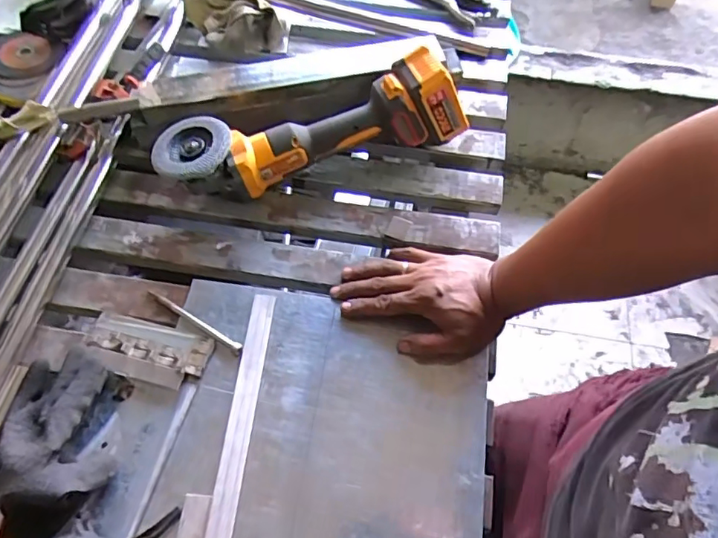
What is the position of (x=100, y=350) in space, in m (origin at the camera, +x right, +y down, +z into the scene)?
(-0.268, 0.084, 0.548)

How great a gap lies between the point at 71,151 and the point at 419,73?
450mm

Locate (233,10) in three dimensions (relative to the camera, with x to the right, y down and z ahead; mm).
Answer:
(-186, -385, 784)

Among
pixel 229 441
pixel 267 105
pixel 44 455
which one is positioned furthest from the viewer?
pixel 267 105

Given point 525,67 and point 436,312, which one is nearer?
point 436,312

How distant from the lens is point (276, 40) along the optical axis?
2.672ft

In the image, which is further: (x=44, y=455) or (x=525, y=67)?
(x=525, y=67)

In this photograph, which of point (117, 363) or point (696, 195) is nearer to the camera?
point (696, 195)

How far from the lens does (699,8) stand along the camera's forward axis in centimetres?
169.5

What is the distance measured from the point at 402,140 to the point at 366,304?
23.2 centimetres

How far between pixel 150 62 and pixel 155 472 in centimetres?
51.9

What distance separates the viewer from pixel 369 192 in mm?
695

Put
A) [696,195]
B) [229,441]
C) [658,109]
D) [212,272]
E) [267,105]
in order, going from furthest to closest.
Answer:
[658,109]
[267,105]
[212,272]
[229,441]
[696,195]

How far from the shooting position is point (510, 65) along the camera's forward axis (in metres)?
1.54

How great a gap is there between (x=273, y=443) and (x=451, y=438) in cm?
17.8

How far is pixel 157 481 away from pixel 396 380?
254 mm

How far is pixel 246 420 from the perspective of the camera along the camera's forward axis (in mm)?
535

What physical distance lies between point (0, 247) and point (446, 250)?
20.98 inches

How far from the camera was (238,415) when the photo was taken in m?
0.54

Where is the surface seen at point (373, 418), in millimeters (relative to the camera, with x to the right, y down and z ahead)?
(15, 152, 537)

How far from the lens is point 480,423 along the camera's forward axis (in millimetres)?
542

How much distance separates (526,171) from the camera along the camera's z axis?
179.5 centimetres

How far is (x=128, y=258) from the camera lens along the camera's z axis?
637 millimetres
